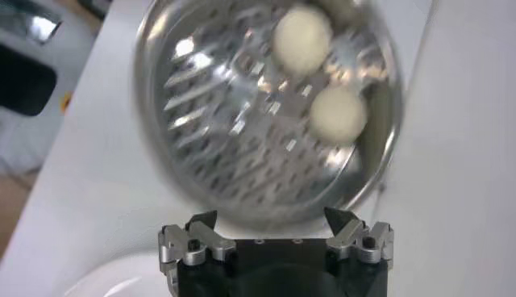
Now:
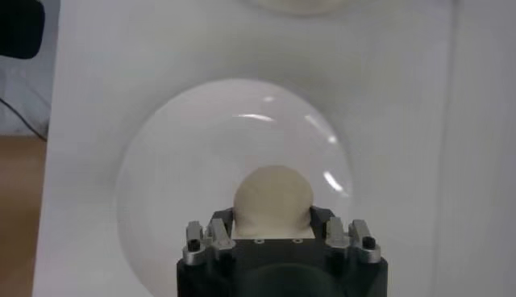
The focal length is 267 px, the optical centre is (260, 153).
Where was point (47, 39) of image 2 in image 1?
[54, 101]
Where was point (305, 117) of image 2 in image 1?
hidden
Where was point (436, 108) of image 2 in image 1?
hidden
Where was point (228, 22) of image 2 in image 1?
[176, 193]
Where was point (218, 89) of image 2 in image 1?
[148, 256]
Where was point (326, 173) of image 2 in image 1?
out of view
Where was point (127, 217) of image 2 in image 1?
out of view
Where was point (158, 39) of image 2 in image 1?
[113, 201]
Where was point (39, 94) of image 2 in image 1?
[30, 146]
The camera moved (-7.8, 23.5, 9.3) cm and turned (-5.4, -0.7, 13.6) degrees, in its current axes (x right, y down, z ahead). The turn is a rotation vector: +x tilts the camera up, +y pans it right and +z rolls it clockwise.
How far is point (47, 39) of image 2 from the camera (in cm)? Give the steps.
Match in image 1: (54, 101)
Lens distortion: small
Corrected for the turn = (54, 101) rotated by (5.4, 0.7, -13.6) degrees = (47, 126)
Shift in y = 126 - 39 = 87 px
Pixels from centre = 126 - 153 = -27 px
Depth = (focal length * move down - pixels from centre * move ahead) / shift = (267 * 23.5 - (-27) * 9.3) / 87 = (6274.5 - (-251.1)) / 87 = 6525.6 / 87 = 75.0 cm
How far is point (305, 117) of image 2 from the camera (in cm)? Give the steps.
Match in image 1: hidden, so can't triangulate
Depth by eye ≈ 36.9 cm
